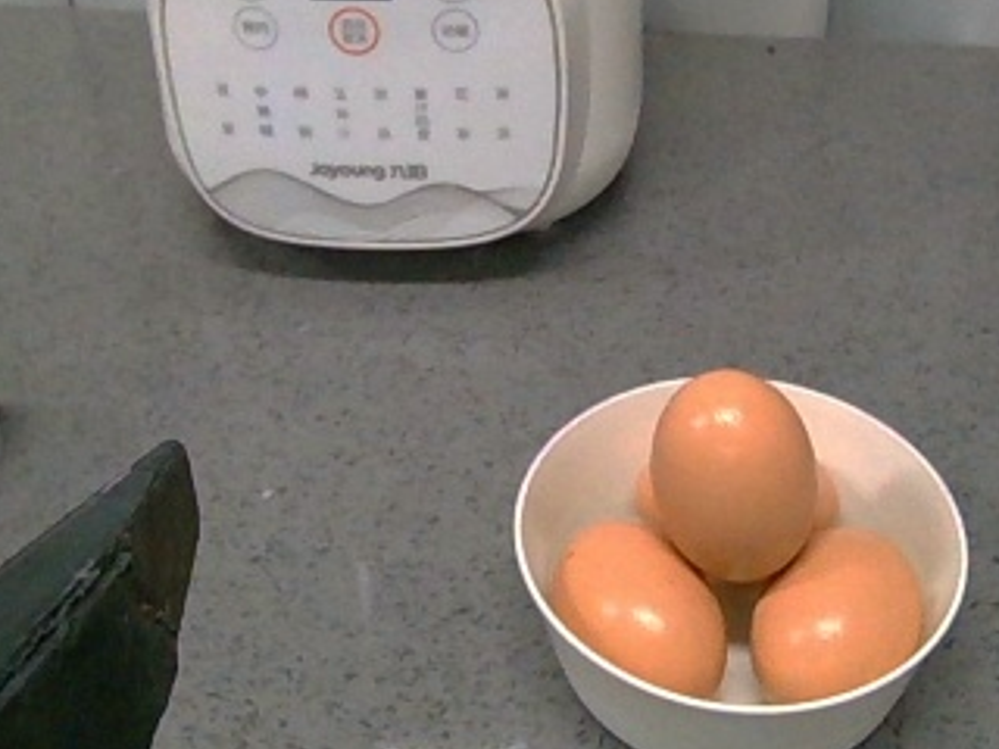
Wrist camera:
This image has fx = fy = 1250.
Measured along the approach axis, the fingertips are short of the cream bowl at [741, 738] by 0.11 meters.
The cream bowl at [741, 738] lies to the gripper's right.
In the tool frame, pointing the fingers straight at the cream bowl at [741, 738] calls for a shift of 0.03 meters right and 0.19 meters down.
